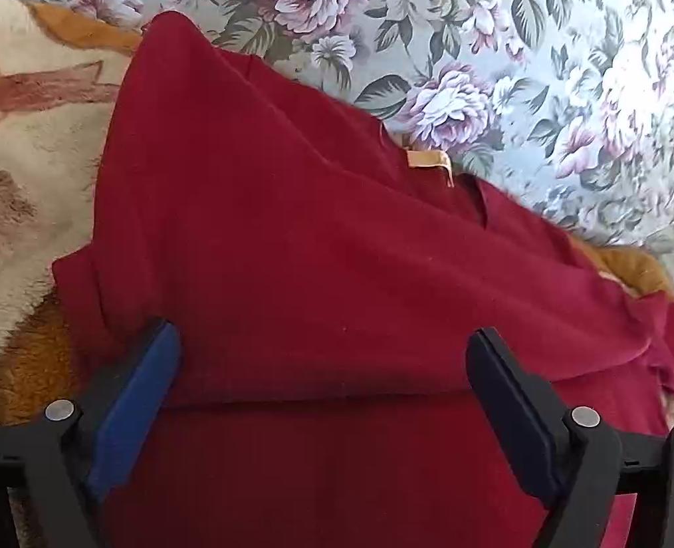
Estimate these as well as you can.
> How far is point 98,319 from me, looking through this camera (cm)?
About 10 centimetres
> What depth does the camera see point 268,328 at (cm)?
About 13 centimetres
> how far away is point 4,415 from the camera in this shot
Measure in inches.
About 3 inches
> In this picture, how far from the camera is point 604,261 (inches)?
About 17 inches
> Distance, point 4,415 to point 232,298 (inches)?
About 3 inches
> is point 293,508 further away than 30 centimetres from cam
No
